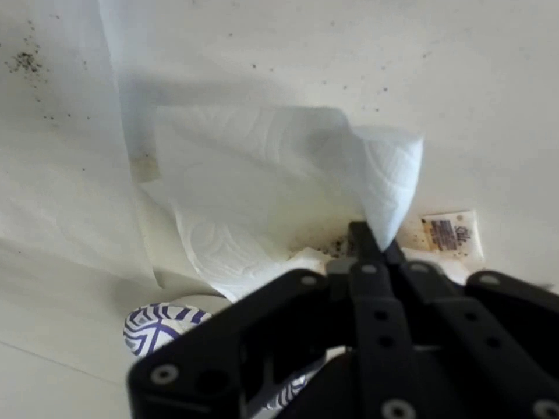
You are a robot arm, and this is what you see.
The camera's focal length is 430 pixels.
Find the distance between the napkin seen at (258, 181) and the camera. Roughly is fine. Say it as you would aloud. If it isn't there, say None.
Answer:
Eighteen centimetres
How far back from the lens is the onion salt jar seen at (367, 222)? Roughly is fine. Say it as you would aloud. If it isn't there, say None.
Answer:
None
